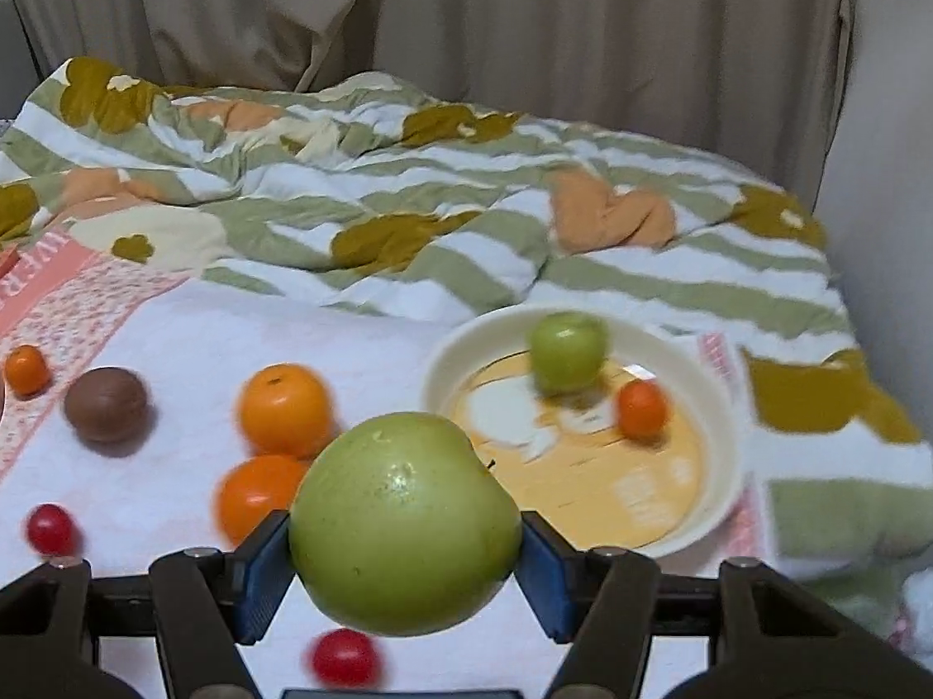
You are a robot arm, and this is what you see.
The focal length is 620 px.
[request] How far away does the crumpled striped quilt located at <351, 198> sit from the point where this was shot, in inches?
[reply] 37.3 inches or so.
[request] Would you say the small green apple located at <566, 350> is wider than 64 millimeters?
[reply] no
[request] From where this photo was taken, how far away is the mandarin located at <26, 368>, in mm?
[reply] The camera is 392 millimeters from the mandarin located at <26, 368>.
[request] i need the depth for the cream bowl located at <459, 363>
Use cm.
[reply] About 39.2 centimeters.
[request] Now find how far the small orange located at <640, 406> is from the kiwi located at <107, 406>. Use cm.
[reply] Close to 32.4 centimeters.
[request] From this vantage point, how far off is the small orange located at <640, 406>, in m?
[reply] Depth: 0.348 meters.
